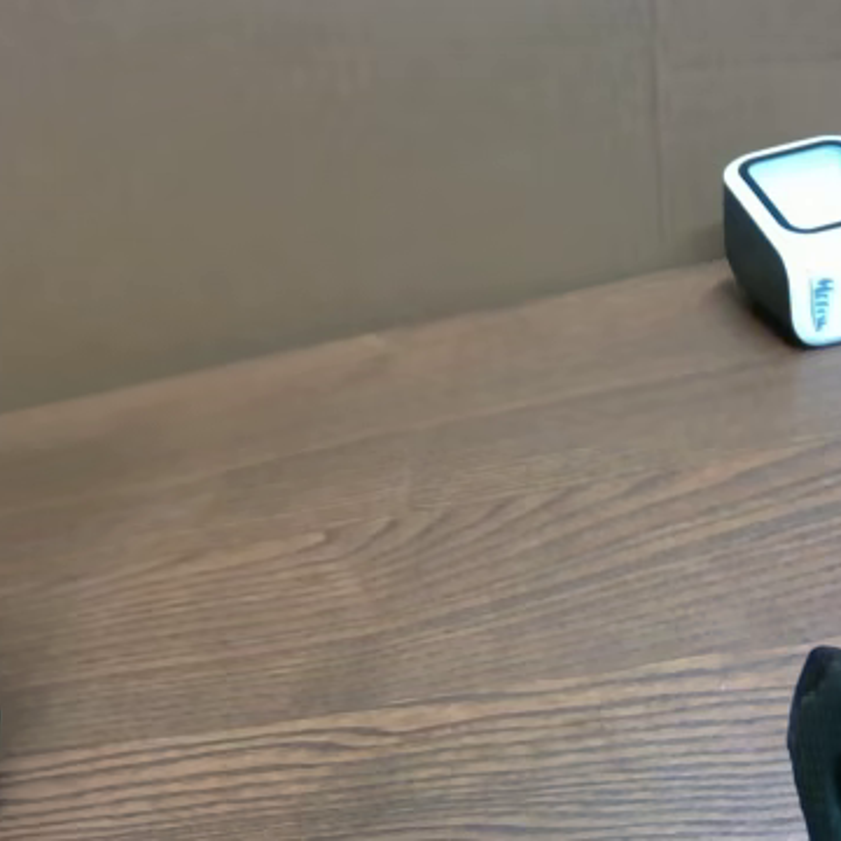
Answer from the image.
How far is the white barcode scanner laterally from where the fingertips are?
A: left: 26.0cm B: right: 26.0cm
B
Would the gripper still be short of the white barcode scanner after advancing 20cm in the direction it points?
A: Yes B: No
A
